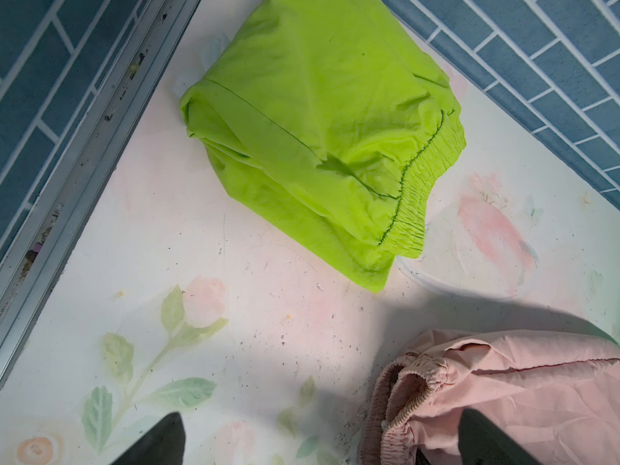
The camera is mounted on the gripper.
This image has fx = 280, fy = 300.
Input: Give me the range from the camera to the point at column 114, row 283.
Output: Roughly 253 mm
Input: How much depth separates the point at column 326, row 348 from the point at column 412, row 274?
Output: Roughly 53 mm
Input: How distant is the point at column 383, row 427 from the point at column 114, row 283?
Output: Roughly 289 mm
Input: What's the range from the camera to the point at column 531, row 284?
Output: Roughly 443 mm
Input: Camera distance of the point at column 359, row 282?
Output: Roughly 313 mm
Input: Tell me the distance from the viewpoint to the point at column 351, row 258.
Output: Roughly 316 mm
Input: What's the distance to the point at column 383, row 427 from the camera position?
Output: Roughly 272 mm
